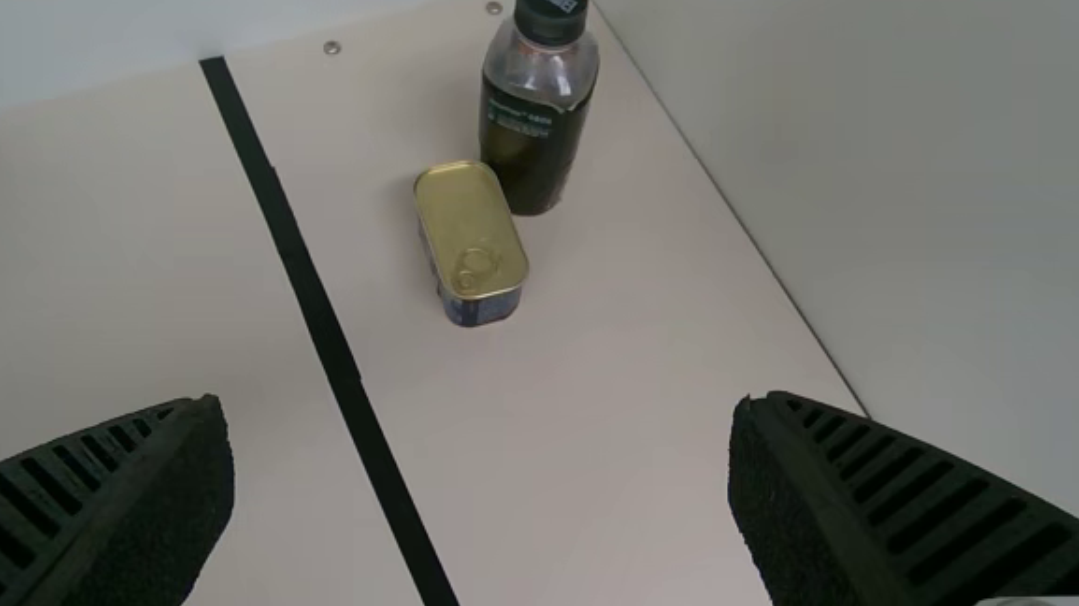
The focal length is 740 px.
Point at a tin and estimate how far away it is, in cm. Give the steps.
Location: (472, 242)
Endpoints: (450, 163), (496, 320)
Apparent size = √((496 - 450)² + (320 - 163)²) = 164 px
True size ≈ 10.7 cm
Depth = focal length · true size / apparent size = 740 · 10.7 / 164 = 48.3 cm
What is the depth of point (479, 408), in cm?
46.9
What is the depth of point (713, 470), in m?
0.470
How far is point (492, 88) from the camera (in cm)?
43.1
